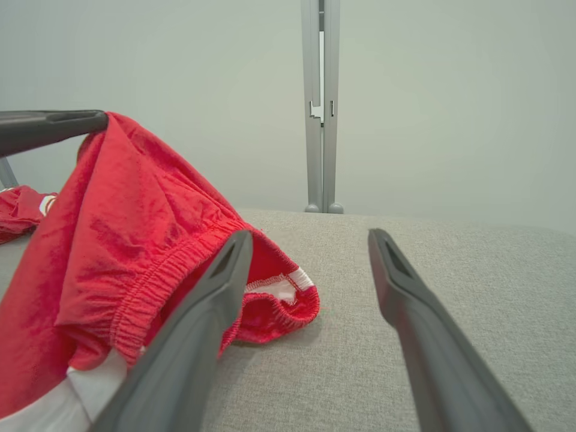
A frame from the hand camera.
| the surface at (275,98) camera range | 65.9 centimetres |
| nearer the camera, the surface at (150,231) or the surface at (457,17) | The surface at (150,231) |
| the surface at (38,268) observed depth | 14.7 centimetres |
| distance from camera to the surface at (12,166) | 89.8 centimetres |
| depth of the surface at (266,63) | 63.0 centimetres |
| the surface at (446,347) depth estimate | 6.2 centimetres |
